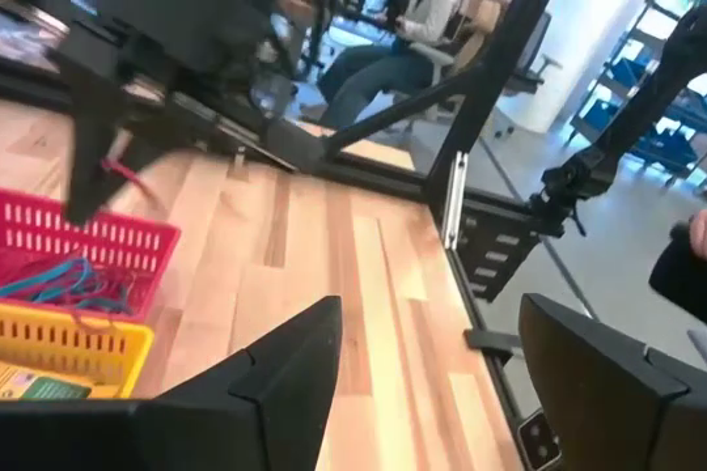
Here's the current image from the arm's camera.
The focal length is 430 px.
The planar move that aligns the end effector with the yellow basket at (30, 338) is 10.1 inches left and 4.0 inches down.
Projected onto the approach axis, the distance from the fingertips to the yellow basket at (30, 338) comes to 5.6 inches.
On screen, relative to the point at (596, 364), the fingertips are higher.
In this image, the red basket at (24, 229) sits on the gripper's left.
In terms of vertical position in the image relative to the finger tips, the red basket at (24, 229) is further up.
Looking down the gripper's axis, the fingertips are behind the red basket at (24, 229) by 9.4 inches.
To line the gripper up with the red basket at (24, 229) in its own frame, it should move 12.9 inches left and 2.3 inches down.
